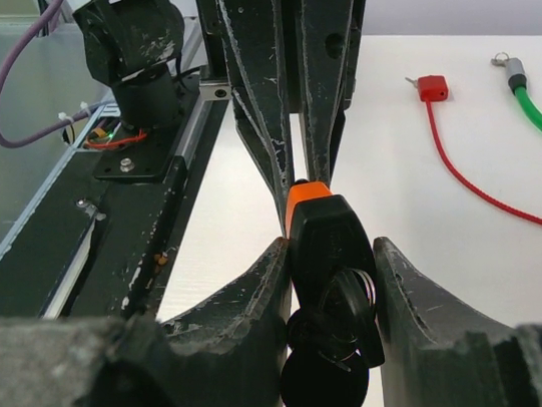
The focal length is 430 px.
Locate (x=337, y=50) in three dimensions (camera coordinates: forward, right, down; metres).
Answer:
(0.163, 0.026, -0.059)

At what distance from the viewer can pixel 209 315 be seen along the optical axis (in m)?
0.084

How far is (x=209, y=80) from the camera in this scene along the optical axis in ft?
0.725

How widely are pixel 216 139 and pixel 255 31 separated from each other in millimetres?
334

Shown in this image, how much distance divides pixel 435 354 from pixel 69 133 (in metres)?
0.541

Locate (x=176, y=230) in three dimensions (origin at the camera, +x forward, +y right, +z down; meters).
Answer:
(0.410, -0.084, 0.024)

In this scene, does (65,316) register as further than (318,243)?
Yes

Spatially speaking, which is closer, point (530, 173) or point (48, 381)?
point (48, 381)

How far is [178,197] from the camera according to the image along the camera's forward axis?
0.435 meters

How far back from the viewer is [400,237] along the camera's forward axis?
14.19 inches

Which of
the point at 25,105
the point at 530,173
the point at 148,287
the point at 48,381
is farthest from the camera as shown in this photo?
the point at 25,105

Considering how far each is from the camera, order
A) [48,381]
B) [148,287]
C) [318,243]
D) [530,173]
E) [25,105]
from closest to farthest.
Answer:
[48,381] → [318,243] → [148,287] → [530,173] → [25,105]

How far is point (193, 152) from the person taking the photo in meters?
0.480

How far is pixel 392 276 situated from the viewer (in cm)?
10.1

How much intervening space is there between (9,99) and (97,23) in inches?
10.39

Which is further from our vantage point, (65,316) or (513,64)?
(513,64)

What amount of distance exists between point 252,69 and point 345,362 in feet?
0.356

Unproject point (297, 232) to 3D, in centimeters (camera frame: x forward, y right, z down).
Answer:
(12.2, 0.8, 0.8)

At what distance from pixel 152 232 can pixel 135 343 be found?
14.39 inches

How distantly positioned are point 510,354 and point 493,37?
27.74 inches

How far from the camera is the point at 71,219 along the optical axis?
0.415m

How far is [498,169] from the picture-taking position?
405 millimetres

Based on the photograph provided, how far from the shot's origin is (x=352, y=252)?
120 millimetres
